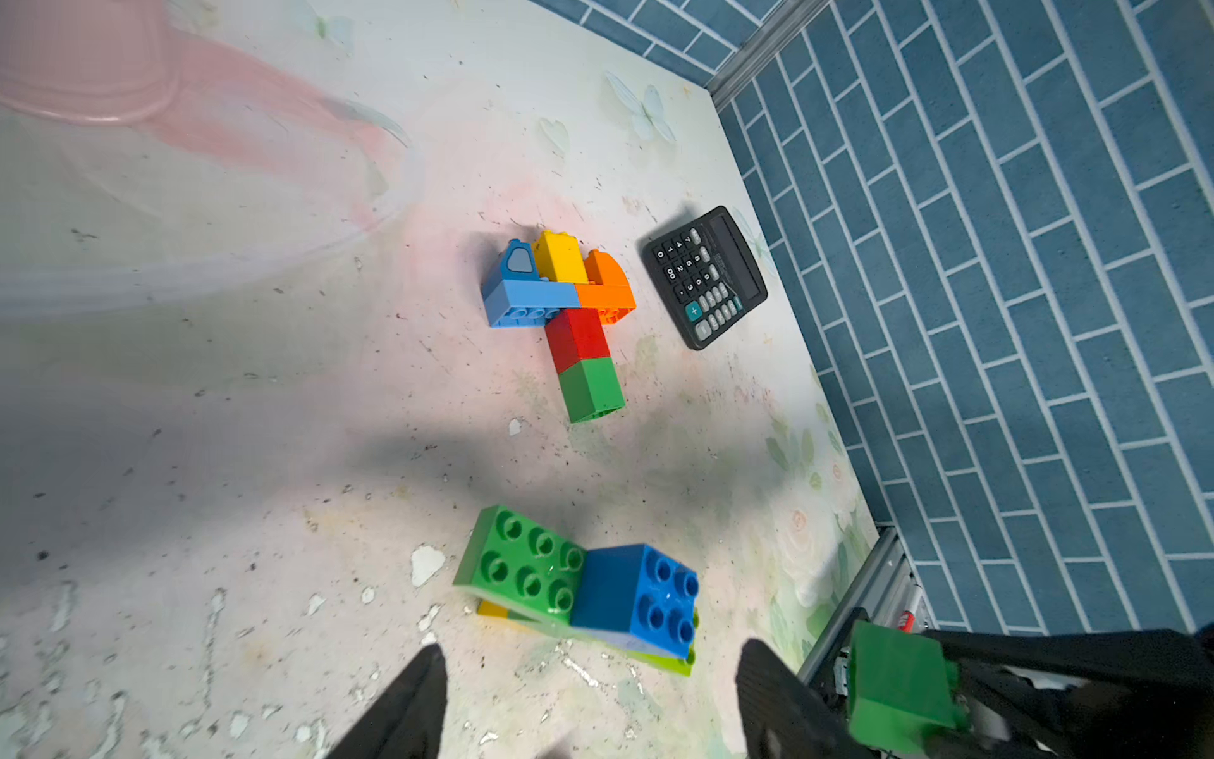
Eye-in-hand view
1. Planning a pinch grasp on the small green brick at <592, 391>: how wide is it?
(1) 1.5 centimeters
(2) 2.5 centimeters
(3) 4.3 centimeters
(3)
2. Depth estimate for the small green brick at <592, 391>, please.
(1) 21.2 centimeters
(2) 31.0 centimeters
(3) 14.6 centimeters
(2)
